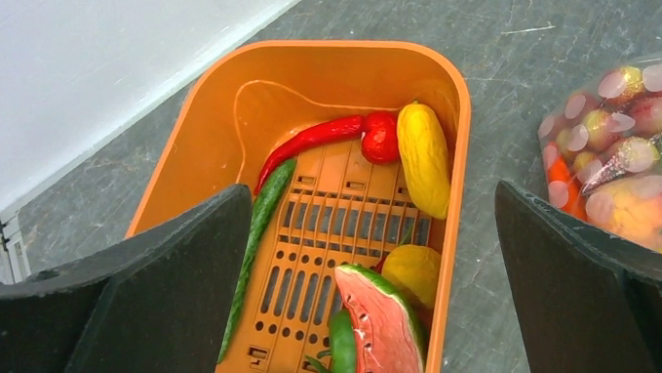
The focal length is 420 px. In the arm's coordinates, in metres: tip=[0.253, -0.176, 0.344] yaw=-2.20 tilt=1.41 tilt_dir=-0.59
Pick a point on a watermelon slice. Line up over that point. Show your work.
Watermelon slice: pixel (381, 319)
Going straight down, the gripper lands at: (448, 314)
Error right in the picture ≈ -0.046 m
Error up in the picture ≈ -0.016 m
Picture right, in the arm's axes = (cos(yaw), sin(yaw)) = (cos(-2.20), sin(-2.20)) = (-0.589, -0.808)
Picture up, in the arm's axes = (-sin(yaw), cos(yaw)) = (0.808, -0.589)
Move = error right * picture right + error up * picture up = -0.046 * (-0.589, -0.808) + (-0.016) * (0.808, -0.589) = (0.014, 0.047) m
New position = tip + move = (0.253, -0.176) + (0.014, 0.047) = (0.267, -0.129) m
Distance to move = sqrt(0.014^2 + 0.047^2) = 0.049 m
Lined up before moving (within 0.02 m)? 0.049 >= 0.02, so no
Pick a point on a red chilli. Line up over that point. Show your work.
Red chilli: pixel (313, 139)
Going straight down, the gripper lands at: (448, 314)
Error right in the picture ≈ -0.140 m
Error up in the picture ≈ 0.195 m
Picture right, in the arm's axes = (cos(yaw), sin(yaw)) = (cos(-2.20), sin(-2.20)) = (-0.589, -0.808)
Picture up, in the arm's axes = (-sin(yaw), cos(yaw)) = (0.808, -0.589)
Move = error right * picture right + error up * picture up = -0.140 * (-0.589, -0.808) + 0.195 * (0.808, -0.589) = (0.240, -0.002) m
New position = tip + move = (0.253, -0.176) + (0.240, -0.002) = (0.493, -0.178) m
Distance to move = sqrt(0.240^2 + (-0.002)^2) = 0.240 m
Lined up before moving (within 0.02 m)? 0.240 >= 0.02, so no
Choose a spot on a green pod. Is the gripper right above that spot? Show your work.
Green pod: pixel (266, 205)
Going straight down, the gripper lands at: (448, 314)
Error right in the picture ≈ -0.191 m
Error up in the picture ≈ 0.117 m
Picture right, in the arm's axes = (cos(yaw), sin(yaw)) = (cos(-2.20), sin(-2.20)) = (-0.589, -0.808)
Picture up, in the arm's axes = (-sin(yaw), cos(yaw)) = (0.808, -0.589)
Move = error right * picture right + error up * picture up = -0.191 * (-0.589, -0.808) + 0.117 * (0.808, -0.589) = (0.207, 0.085) m
New position = tip + move = (0.253, -0.176) + (0.207, 0.085) = (0.460, -0.091) m
Distance to move = sqrt(0.207^2 + 0.085^2) = 0.224 m
Lined up (within 0.02 m)? 0.224 >= 0.02, so no
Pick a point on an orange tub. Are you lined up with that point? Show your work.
Orange tub: pixel (347, 51)
Going straight down, the gripper lands at: (448, 314)
Error right in the picture ≈ -0.063 m
Error up in the picture ≈ 0.218 m
Picture right, in the arm's axes = (cos(yaw), sin(yaw)) = (cos(-2.20), sin(-2.20)) = (-0.589, -0.808)
Picture up, in the arm's axes = (-sin(yaw), cos(yaw)) = (0.808, -0.589)
Move = error right * picture right + error up * picture up = -0.063 * (-0.589, -0.808) + 0.218 * (0.808, -0.589) = (0.213, -0.077) m
New position = tip + move = (0.253, -0.176) + (0.213, -0.077) = (0.466, -0.253) m
Distance to move = sqrt(0.213^2 + (-0.077)^2) = 0.226 m
Lined up (within 0.02 m)? 0.226 >= 0.02, so no
